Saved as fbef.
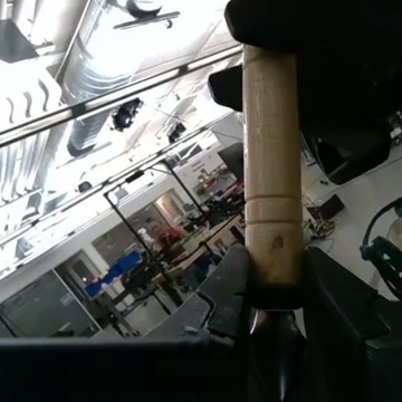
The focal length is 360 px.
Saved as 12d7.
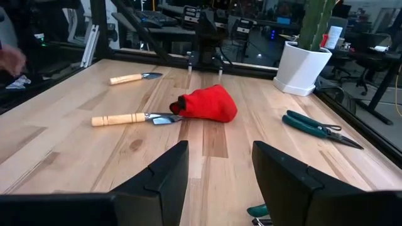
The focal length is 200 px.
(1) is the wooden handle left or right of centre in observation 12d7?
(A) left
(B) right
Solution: (A)
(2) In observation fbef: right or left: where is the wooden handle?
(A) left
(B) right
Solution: (B)
